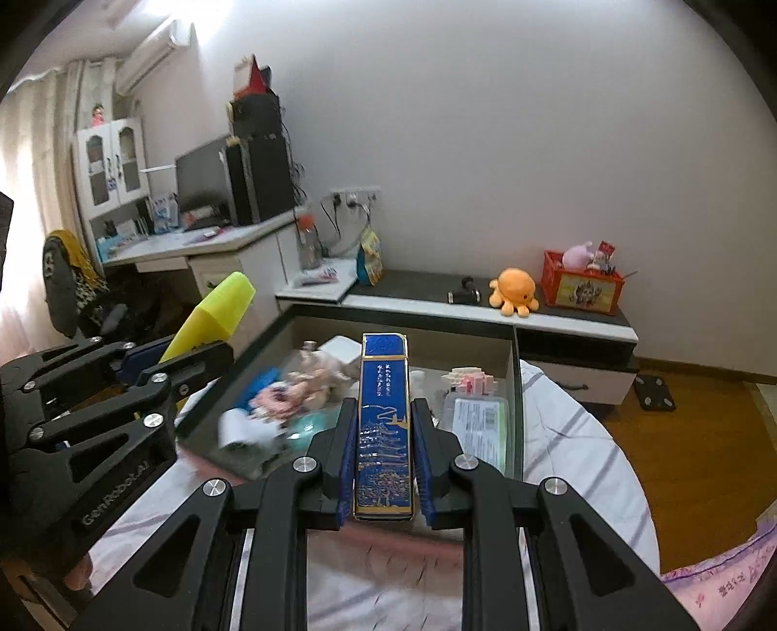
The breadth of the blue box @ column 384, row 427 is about 18 mm.
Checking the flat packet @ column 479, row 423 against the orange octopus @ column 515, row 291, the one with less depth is the flat packet.
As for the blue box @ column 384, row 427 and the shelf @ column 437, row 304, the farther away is the shelf.
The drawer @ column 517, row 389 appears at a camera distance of 229 mm.
